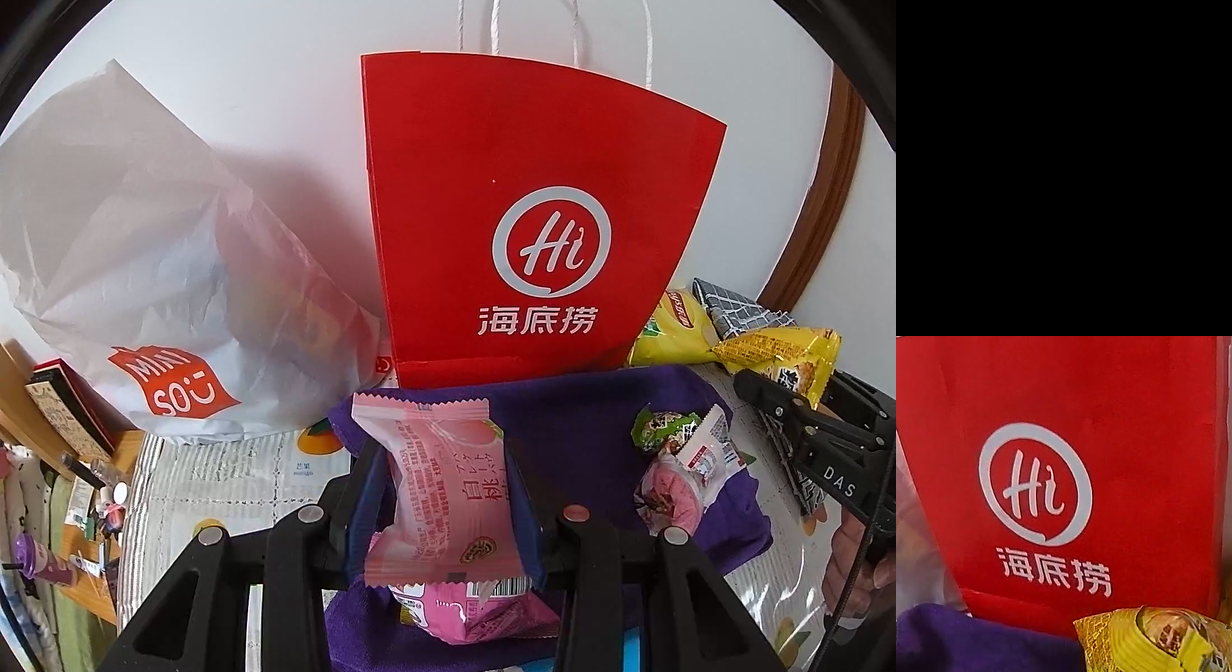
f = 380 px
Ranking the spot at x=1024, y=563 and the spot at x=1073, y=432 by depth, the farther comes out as the spot at x=1024, y=563.
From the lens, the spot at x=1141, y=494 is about 20.2 centimetres away.
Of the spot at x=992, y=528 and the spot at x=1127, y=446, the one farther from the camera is the spot at x=992, y=528.
